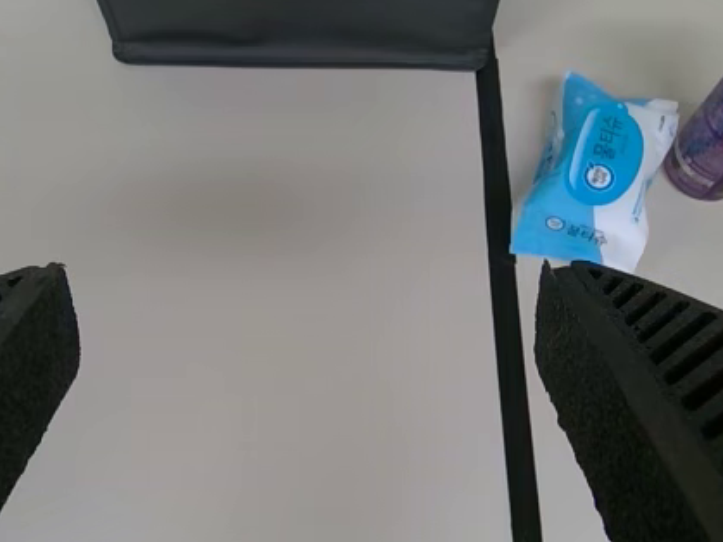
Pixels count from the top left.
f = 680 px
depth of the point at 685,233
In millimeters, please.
484 mm.

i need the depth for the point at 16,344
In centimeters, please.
9.3 cm.

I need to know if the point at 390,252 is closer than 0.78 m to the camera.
Yes.

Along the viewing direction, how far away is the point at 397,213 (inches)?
19.0 in.

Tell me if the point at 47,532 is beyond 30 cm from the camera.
Yes.

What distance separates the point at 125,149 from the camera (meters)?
0.498 m.

